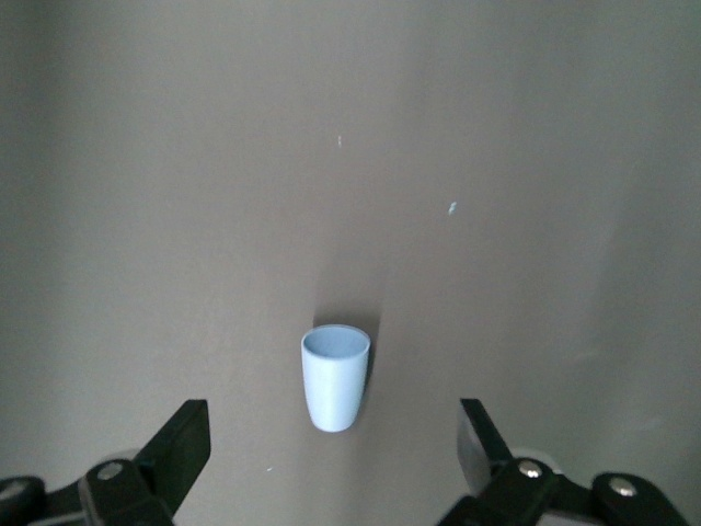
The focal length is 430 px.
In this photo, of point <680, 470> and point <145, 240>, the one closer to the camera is point <145, 240>.
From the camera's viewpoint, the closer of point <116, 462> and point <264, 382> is point <116, 462>.
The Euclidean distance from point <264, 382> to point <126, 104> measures 35.8 centimeters.
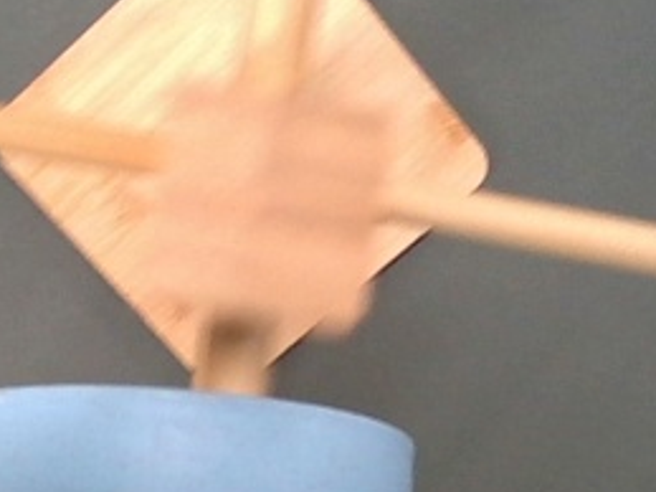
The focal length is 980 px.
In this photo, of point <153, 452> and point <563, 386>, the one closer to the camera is point <153, 452>.
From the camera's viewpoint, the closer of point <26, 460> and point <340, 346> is point <26, 460>.
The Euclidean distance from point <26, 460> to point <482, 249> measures 36.8 centimeters.
